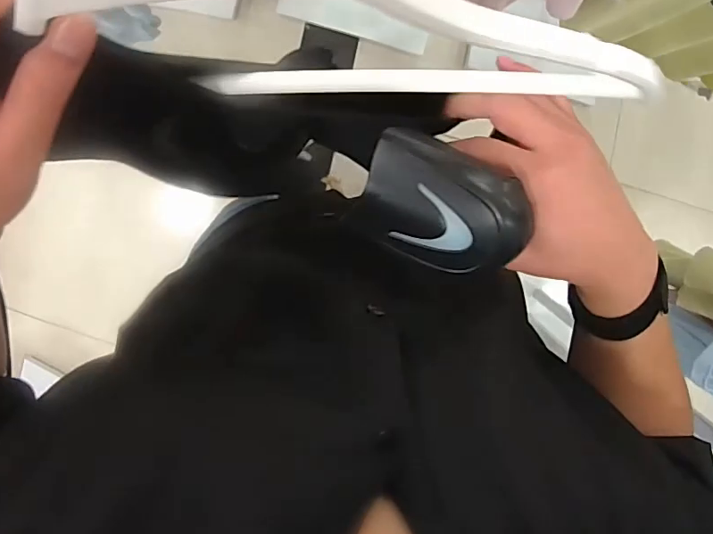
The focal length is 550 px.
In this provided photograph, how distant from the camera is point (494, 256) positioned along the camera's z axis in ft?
0.949

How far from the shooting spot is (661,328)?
1.177ft

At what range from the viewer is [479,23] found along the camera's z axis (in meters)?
0.142

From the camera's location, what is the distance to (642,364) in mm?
348

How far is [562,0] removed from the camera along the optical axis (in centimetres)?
58.0

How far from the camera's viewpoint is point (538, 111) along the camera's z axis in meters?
0.296

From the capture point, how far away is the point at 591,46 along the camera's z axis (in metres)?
0.171

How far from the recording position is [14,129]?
0.151 m

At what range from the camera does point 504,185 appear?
11.15 inches
